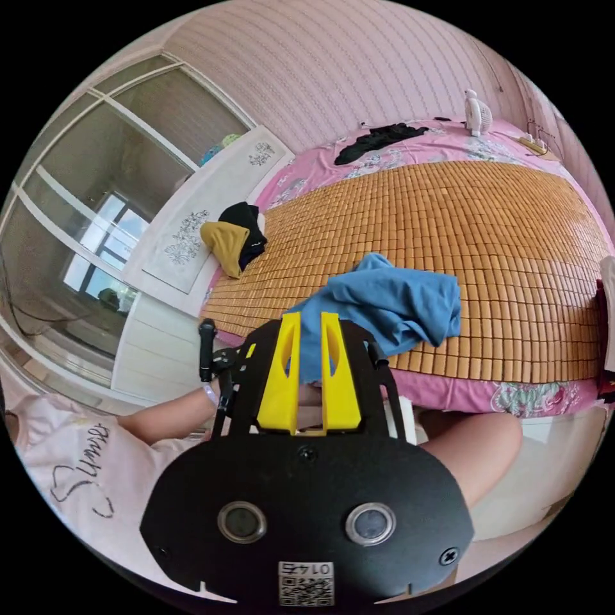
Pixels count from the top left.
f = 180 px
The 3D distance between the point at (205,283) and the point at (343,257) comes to 0.96 metres.
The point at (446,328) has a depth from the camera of 0.27 metres.
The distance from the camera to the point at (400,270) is 0.37 metres.
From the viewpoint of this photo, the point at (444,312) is 0.28 metres away.
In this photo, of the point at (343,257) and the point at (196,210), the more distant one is the point at (196,210).
